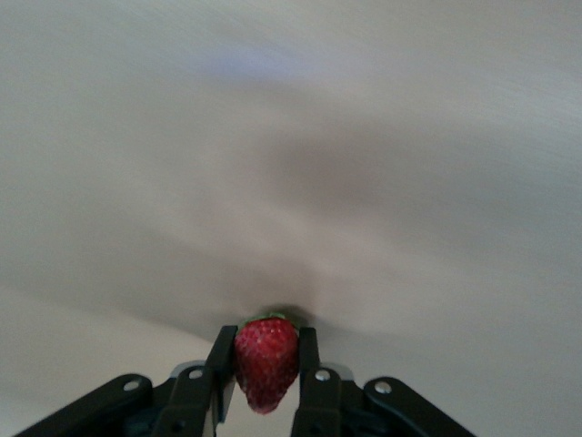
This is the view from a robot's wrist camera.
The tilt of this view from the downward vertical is 22°.
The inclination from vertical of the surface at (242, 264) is 90°.
